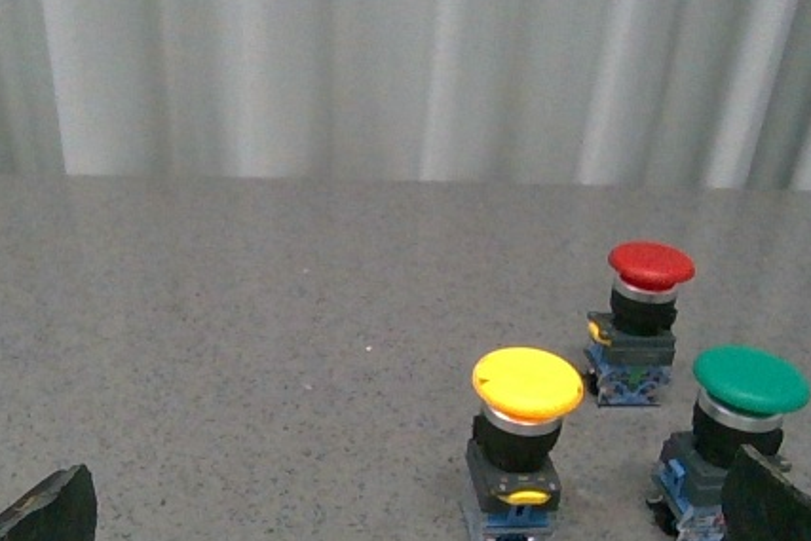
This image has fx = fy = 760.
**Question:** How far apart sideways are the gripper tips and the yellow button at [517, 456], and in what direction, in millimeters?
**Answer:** 60 mm right

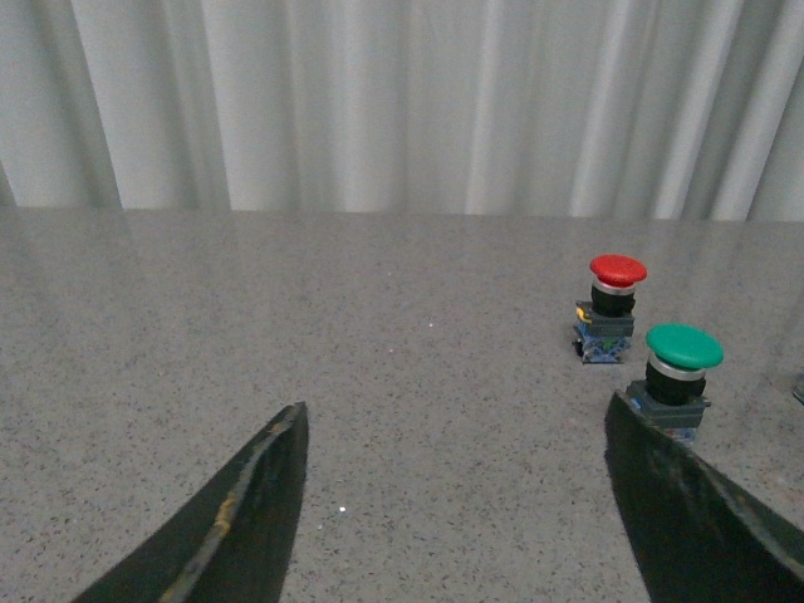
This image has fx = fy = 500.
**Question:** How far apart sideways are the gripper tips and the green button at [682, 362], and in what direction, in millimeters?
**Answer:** 138 mm right

